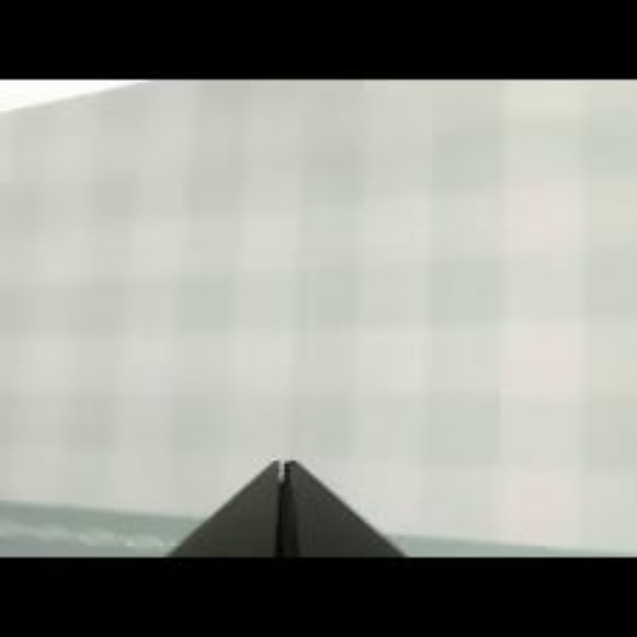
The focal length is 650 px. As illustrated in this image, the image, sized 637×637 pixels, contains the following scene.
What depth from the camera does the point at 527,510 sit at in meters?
0.350

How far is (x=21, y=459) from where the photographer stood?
1.567 feet

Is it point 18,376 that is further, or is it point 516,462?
point 18,376

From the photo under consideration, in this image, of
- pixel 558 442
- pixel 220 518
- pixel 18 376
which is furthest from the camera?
pixel 18 376

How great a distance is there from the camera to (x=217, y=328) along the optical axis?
0.432 m

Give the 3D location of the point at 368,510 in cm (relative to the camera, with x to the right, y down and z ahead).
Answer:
(5.4, 9.2, 38.1)

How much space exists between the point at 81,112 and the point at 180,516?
320mm

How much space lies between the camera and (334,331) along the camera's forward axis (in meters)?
0.402

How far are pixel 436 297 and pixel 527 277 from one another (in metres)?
0.050

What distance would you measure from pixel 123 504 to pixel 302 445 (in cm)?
13.6

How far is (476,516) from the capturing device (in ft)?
1.175

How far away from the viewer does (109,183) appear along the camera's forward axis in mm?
484

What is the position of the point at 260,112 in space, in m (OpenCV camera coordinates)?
(-0.011, -0.165, 0.444)

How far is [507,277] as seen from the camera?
367 millimetres

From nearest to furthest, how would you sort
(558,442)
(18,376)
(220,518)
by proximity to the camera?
(220,518), (558,442), (18,376)

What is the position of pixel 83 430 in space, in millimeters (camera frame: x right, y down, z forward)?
(-136, 54, 459)

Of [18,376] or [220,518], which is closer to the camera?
[220,518]

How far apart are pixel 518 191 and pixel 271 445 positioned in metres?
0.208

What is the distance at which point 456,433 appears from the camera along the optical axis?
1.204ft

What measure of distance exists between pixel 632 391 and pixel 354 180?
0.656 feet

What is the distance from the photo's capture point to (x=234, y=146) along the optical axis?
44.6cm

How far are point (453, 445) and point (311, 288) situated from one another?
129mm

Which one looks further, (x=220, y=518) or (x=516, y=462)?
(x=516, y=462)
